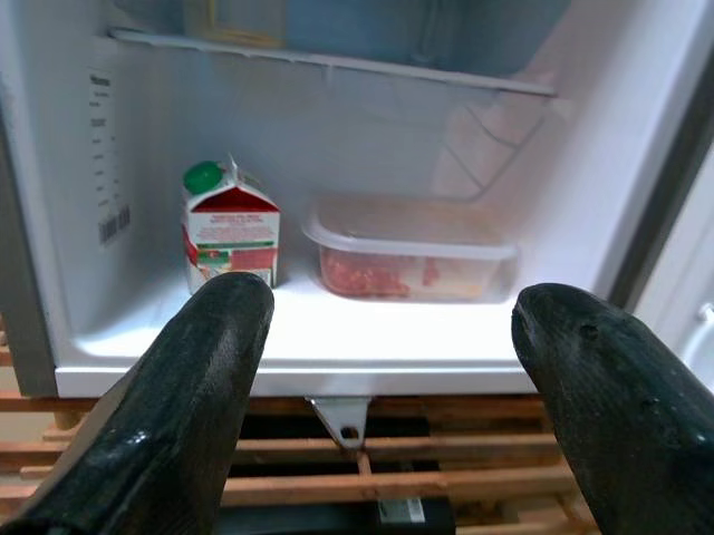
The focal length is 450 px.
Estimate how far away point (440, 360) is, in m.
0.335
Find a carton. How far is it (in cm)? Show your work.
Pixel: (229, 229)
Opposite edges: (182, 226), (280, 220)
Apparent size = √((280 - 182)² + (226 - 220)²) = 98 px
Real size ≈ 7.2 cm
Distance from the camera = focal length · real size / apparent size = 450 · 7.2 / 98 = 33.1 cm
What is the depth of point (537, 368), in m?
0.090
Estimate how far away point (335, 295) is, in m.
0.383
